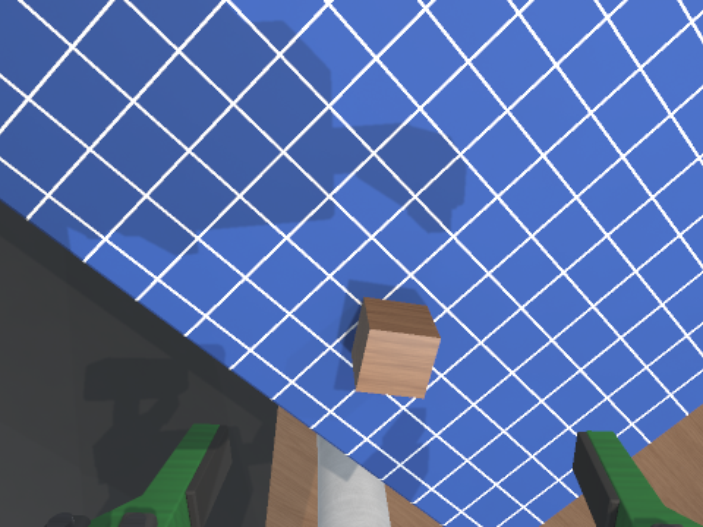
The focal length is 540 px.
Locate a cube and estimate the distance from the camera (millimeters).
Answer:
(394,349), 210 millimeters

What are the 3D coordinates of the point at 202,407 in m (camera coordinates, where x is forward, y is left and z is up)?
(0.589, 0.158, -0.154)

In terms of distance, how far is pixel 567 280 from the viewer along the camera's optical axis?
23.5 cm

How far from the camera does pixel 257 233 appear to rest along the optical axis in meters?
0.219

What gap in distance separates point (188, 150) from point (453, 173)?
4.02 inches

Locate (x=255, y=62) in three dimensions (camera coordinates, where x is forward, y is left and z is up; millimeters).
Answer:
(195, 34, 72)

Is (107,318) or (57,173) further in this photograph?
(107,318)

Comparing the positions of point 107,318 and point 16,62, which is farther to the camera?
point 107,318

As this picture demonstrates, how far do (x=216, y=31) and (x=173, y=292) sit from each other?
10.2 centimetres

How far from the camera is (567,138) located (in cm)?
21.1

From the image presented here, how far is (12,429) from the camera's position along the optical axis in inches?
16.16

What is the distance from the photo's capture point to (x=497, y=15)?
0.633ft

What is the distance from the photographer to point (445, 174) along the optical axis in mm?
214

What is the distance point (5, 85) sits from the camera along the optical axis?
19.4 cm

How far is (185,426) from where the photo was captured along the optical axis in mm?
547

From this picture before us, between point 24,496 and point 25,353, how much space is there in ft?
0.429

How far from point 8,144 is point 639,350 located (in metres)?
0.280
